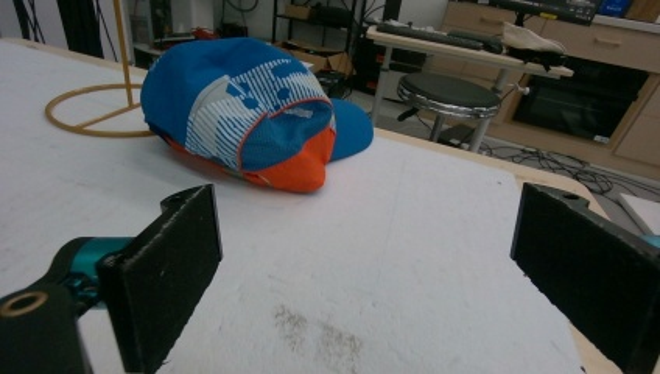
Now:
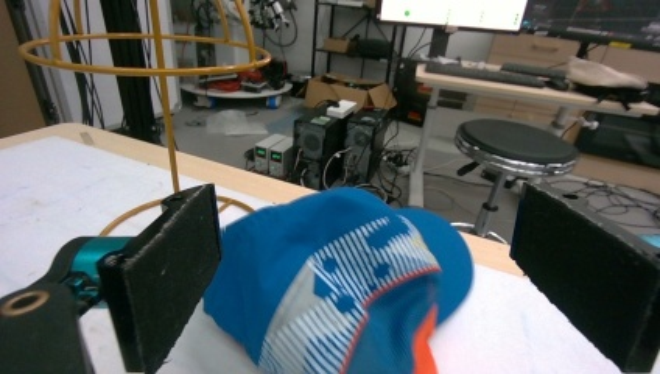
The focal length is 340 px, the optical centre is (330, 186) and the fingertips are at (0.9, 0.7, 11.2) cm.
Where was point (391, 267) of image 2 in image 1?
[290, 92]
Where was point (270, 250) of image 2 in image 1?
[194, 61]
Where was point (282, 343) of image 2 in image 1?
[200, 118]
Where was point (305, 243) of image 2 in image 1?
[224, 68]
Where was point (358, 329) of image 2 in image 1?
[259, 118]
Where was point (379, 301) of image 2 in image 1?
[280, 116]
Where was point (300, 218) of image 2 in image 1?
[220, 48]
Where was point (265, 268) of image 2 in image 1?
[190, 71]
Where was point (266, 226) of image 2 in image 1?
[193, 48]
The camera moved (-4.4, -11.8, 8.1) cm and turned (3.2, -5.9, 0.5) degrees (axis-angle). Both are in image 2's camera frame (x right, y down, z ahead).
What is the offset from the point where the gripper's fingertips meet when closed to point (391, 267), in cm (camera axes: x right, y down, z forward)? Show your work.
In image 1: (290, 92)
Lens distortion: small
With the camera's turn undone = (290, 92) rotated by (-3.2, 5.9, -0.5) degrees = (325, 113)
Shift in y = 113 - 267 = -154 px
Pixels from centre = 113 - 186 = -73 px
Depth = (focal length * move down - pixels from centre * move ahead) / shift = (340 * (-11.8) - (-73) * 8.1) / (-154) = (-4012 - (-591.3)) / (-154) = -3420.7 / (-154) = 22.2 cm
Right of the camera = (x - centre x) * depth / focal length = (391 - 330) * 22.2 / 340 = 4.0 cm
Down from the camera = (y - centre y) * depth / focal length = (267 - 186) * 22.2 / 340 = 5.3 cm
From the fingertips = (right, down, depth) - fingertips = (4.0, 5.3, 22.2) - (0.9, 0.7, 11.2) = (3.1, 4.6, 11.0) cm
Would closing now pinch that exact spot? no
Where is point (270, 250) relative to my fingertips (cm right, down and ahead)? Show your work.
In image 1: (194, 61)
Lens distortion: small
With the camera's turn undone = (194, 61) rotated by (-3.2, 5.9, -0.5) degrees = (234, 87)
Shift in y = 87 - 250 = -163 px
Pixels from centre = 87 - 186 = -99 px
Depth = (focal length * move down - pixels from centre * move ahead) / shift = (340 * (-11.8) - (-99) * 8.1) / (-163) = (-4012 - (-801.9)) / (-163) = -3210.1 / (-163) = 19.7 cm
Right of the camera = (x - centre x) * depth / focal length = (270 - 330) * 19.7 / 340 = -3.5 cm
Down from the camera = (y - centre y) * depth / focal length = (250 - 186) * 19.7 / 340 = 3.7 cm
From the fingertips = (right, down, depth) - fingertips = (-3.5, 3.7, 19.7) - (0.9, 0.7, 11.2) = (-4.4, 3.0, 8.5) cm
Would closing now pinch that exact spot? no
